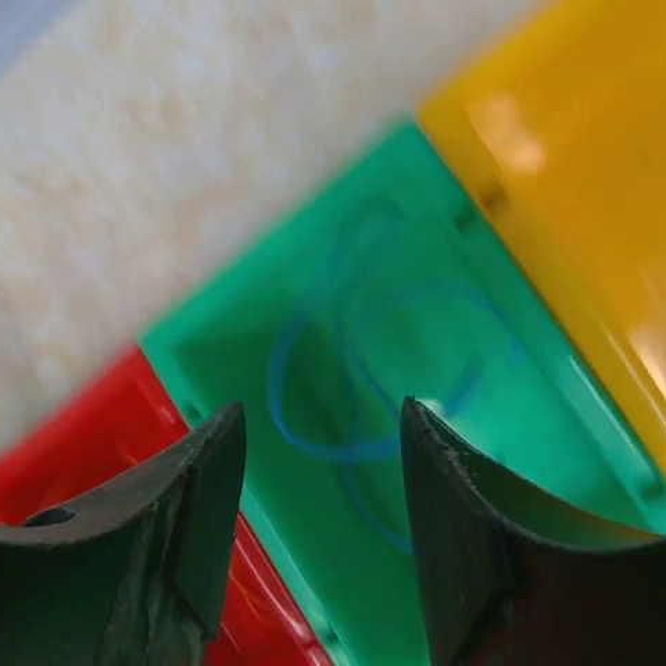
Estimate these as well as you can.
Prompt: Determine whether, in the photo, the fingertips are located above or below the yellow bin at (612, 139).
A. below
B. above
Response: A. below

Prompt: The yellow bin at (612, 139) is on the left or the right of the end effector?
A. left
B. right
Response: B. right

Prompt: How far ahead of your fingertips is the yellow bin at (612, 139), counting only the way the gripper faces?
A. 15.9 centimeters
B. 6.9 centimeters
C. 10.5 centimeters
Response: C. 10.5 centimeters

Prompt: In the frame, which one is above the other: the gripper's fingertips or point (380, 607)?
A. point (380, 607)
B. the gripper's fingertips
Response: B. the gripper's fingertips

